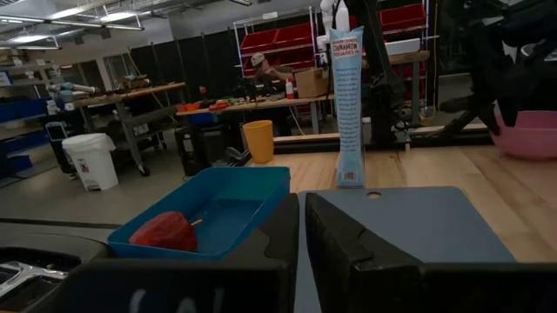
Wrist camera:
[request] Tell me how far into the scene pixel (308, 122) sits, measured from the camera. No need to be exact. Say it as you would aloud.
[reply] Three hundred fifty-two centimetres
[request] Find the real distance, not the image one, between pixel (308, 122) and pixel (70, 52). No need to be exact. Say it as you would aloud.
[reply] Four hundred fifty centimetres
[request] Please report the distance between the lens and pixel (131, 176). No need to be exact. Say it as you would aloud.
[reply] Three hundred fifty-seven centimetres
[request] Depth of pixel (70, 52) from the viewer? No need to be exact. Say it as you would aloud.
[reply] Four hundred ninety centimetres
[request] Depth ordering question: pixel (118, 212) in front of pixel (307, 120) relative to the camera? Yes or no?
[reply] Yes
[request] From the camera, how far is pixel (70, 161)? No need to be exact. Say it as you would aloud.
[reply] Three hundred forty-five centimetres
[request] Please estimate how far pixel (131, 176) lies from pixel (70, 161). No need to be exact. Say it as you would aloud.
[reply] Seventy-five centimetres
